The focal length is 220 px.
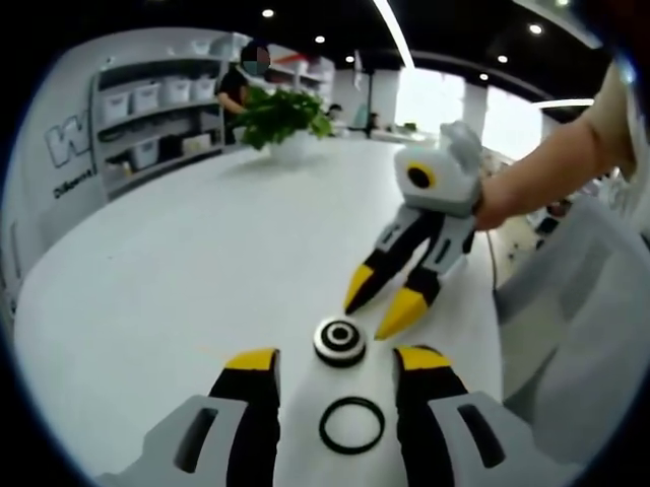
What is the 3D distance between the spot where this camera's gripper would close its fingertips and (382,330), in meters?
0.06

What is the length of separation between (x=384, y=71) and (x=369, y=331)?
5.54 m

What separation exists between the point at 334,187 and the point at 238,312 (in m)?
0.39

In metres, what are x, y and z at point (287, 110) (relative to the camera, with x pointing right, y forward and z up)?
(-0.140, 0.573, 0.442)

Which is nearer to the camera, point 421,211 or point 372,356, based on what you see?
point 372,356

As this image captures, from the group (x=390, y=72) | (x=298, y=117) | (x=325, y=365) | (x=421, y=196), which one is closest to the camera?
(x=325, y=365)

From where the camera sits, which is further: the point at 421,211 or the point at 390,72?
the point at 390,72

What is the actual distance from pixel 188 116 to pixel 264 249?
105.54 inches

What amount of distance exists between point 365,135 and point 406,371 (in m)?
2.12

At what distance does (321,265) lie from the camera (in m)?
0.26

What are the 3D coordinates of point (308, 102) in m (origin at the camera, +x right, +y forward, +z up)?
(-0.079, 0.596, 0.486)

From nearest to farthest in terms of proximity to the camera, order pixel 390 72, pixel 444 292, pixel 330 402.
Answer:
1. pixel 330 402
2. pixel 444 292
3. pixel 390 72

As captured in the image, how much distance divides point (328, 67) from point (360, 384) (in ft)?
16.00

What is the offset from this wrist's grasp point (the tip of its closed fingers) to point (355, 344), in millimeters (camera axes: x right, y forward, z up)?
(15, 40, -15)

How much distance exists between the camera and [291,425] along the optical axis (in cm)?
11.2

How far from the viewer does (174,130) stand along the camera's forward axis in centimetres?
169.8

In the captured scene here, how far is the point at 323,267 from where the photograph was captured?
0.26 meters

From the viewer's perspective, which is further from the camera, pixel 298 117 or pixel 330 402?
pixel 298 117

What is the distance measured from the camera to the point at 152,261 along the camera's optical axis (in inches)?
9.84

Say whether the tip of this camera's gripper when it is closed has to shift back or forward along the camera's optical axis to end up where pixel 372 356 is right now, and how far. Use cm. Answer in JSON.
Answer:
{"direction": "forward", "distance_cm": 4.8}

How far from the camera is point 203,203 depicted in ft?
1.42

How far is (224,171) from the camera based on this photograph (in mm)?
677

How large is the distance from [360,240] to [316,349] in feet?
0.62

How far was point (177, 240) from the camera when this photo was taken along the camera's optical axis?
0.980 ft

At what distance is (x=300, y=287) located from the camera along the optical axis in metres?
0.23

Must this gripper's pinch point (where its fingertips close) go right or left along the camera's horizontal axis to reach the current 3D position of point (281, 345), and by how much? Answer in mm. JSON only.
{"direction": "left", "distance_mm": 47}

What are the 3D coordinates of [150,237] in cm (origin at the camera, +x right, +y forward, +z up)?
(-34.5, 30.4, 2.2)
